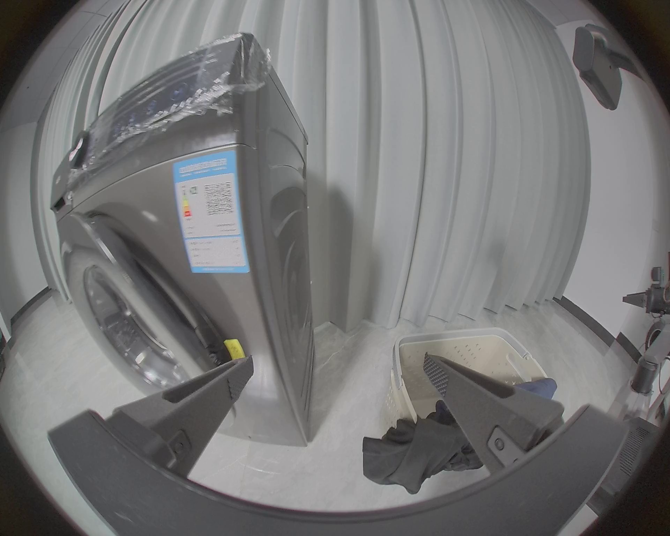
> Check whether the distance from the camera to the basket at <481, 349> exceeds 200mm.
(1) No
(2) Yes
2
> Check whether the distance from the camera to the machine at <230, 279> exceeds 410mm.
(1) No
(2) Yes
1
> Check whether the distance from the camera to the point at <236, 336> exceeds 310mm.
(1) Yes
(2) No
2
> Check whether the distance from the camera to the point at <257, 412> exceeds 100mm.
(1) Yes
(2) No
1
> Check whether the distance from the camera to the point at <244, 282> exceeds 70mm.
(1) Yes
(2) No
1
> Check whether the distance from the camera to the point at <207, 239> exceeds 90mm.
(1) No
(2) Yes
2
